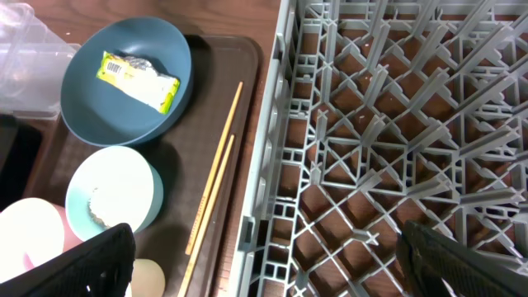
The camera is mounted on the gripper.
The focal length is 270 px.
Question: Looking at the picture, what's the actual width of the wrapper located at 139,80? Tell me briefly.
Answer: 5.9 cm or so.

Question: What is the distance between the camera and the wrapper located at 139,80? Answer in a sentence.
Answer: Its depth is about 38.1 cm.

